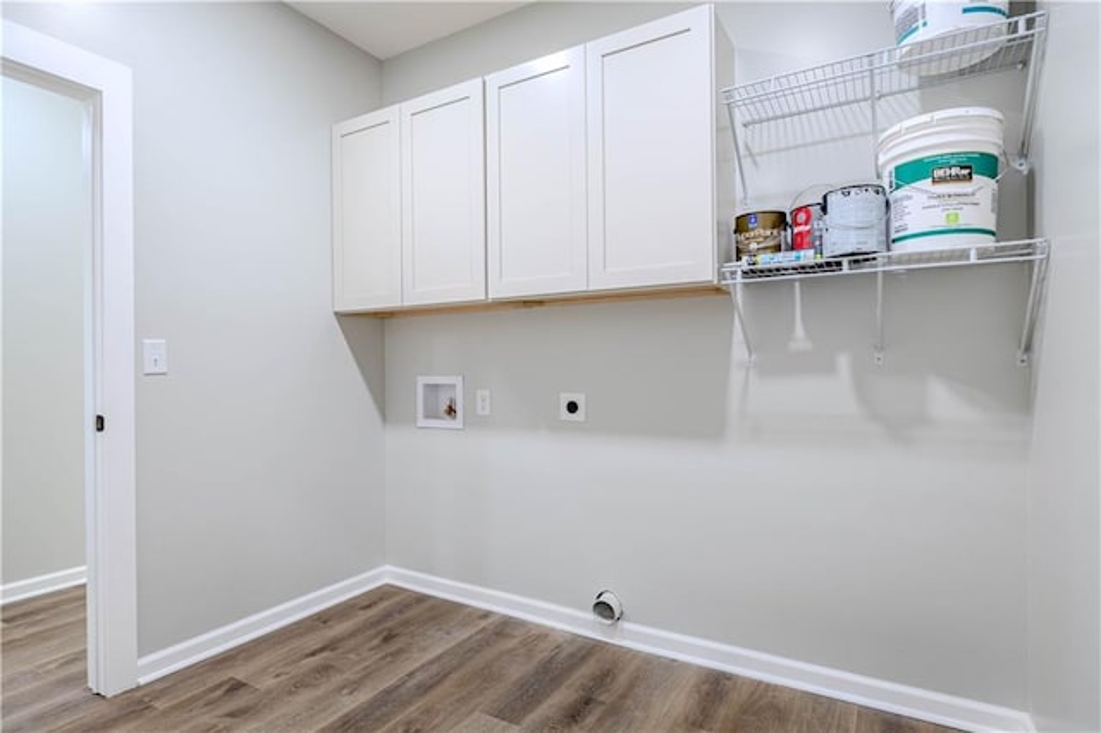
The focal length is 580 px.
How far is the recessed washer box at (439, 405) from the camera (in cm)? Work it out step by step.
Edges: (440, 376), (440, 428)
True span: about 25.1 cm
Apparent span = 428 - 376 = 52 px
Distance from the camera = focal length * true span / apparent span = 580 * 25.1 / 52 = 280.0 cm
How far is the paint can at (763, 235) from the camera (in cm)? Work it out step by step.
Edges: (733, 233), (786, 233)
True span: about 16.6 cm
Apparent span = 786 - 733 = 53 px
Distance from the camera = focal length * true span / apparent span = 580 * 16.6 / 53 = 181.7 cm
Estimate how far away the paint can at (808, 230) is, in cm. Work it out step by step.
Edges: (806, 203), (806, 250)
True span: about 14.1 cm
Apparent span = 250 - 203 = 47 px
Distance from the camera = focal length * true span / apparent span = 580 * 14.1 / 47 = 174.0 cm
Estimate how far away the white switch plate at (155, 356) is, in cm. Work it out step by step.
Edges: (155, 338), (155, 375)
True span: about 13.0 cm
Apparent span = 375 - 338 = 37 px
Distance from the camera = focal length * true span / apparent span = 580 * 13.0 / 37 = 203.8 cm
